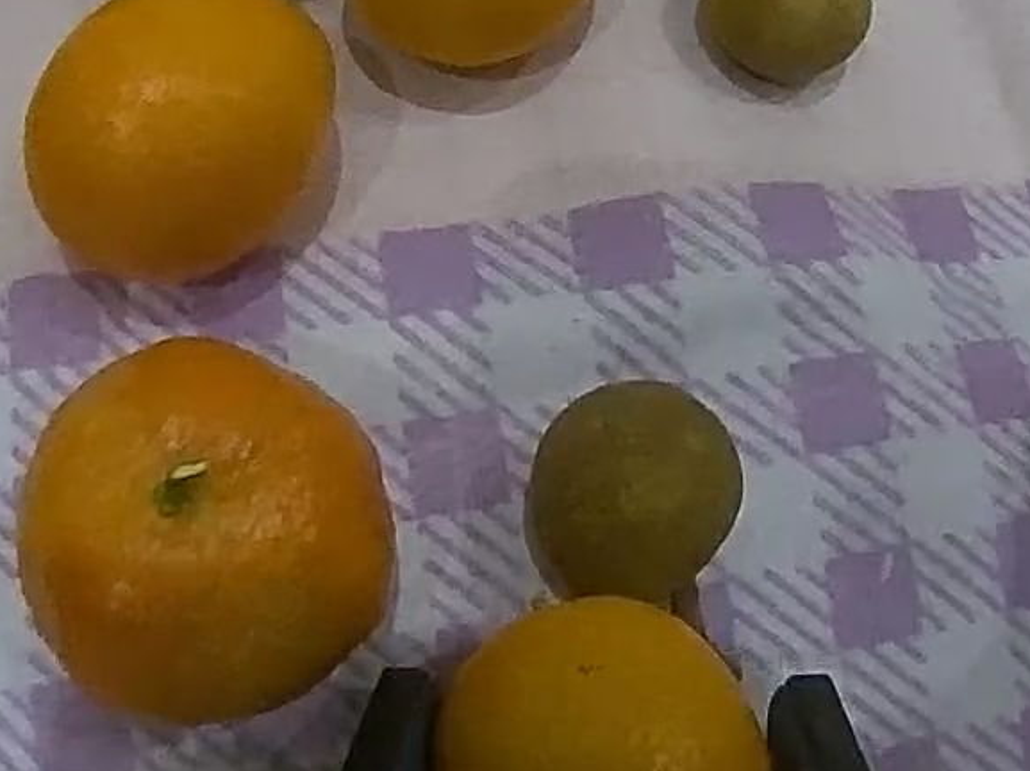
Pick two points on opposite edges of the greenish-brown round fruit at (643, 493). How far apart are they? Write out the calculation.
Real size ~ 2.4 cm
Edge pixels: (530, 479), (742, 506)
Size in the image = sqrt((742 - 530)**2 + (506 - 479)**2) = 214 px
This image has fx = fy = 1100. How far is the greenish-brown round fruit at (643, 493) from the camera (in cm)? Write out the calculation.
Depth = focal length * real size / size in the image = 1100 * 2.4 / 214 = 12.3 cm
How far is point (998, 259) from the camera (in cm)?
15.9
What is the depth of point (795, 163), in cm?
15.7
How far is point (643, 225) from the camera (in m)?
0.148
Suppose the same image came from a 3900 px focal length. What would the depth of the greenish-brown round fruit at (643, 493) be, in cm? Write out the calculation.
Depth = focal length * real size / size in the image = 3900 * 2.4 / 214 = 43.7 cm
